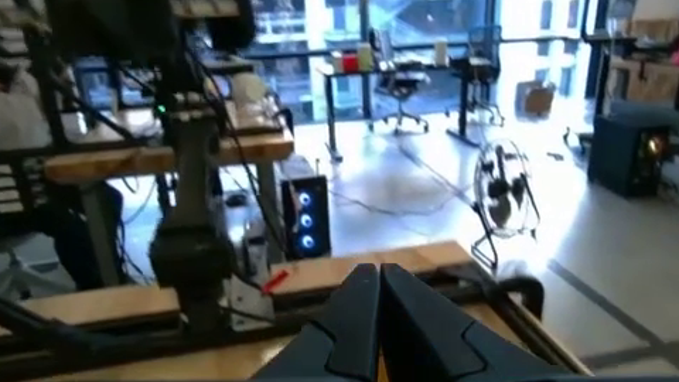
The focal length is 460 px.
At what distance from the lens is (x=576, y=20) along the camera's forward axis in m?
4.553

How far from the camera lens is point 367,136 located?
4.775 m

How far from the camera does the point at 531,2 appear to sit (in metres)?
4.492

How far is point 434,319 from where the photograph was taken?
0.250 feet

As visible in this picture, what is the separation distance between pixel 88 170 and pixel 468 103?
4.095m

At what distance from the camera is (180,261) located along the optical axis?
496 millimetres

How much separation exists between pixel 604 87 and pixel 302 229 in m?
2.745

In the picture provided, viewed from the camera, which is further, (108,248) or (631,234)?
(631,234)

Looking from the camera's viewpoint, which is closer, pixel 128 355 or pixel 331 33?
pixel 128 355

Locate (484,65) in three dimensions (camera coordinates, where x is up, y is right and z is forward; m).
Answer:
(1.214, 1.409, 4.500)

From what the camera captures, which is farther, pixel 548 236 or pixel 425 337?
pixel 548 236

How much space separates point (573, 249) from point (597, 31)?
7.438 feet

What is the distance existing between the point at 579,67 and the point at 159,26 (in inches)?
203.01

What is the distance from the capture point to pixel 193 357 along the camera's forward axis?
0.531 meters

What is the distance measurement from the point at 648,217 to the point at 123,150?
283.9cm

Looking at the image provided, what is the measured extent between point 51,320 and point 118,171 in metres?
1.014

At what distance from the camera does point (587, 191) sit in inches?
124.20

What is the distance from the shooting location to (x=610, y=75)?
3457mm

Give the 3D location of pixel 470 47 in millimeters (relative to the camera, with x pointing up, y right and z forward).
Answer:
(1425, 1301, 4612)

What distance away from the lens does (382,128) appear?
4.989 m

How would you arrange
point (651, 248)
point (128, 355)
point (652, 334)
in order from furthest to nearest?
1. point (651, 248)
2. point (652, 334)
3. point (128, 355)

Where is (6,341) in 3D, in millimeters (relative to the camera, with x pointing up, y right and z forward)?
(-181, -401, 546)

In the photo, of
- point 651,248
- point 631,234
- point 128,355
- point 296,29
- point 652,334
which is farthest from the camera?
point 296,29
